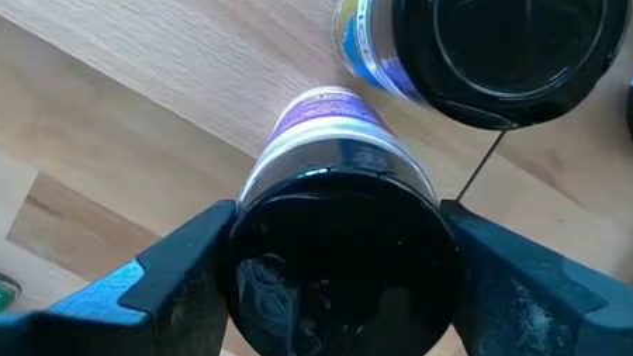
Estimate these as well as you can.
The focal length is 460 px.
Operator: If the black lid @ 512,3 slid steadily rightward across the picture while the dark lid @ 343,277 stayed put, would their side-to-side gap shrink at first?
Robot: no
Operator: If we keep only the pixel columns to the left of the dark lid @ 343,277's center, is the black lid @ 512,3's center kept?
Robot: no
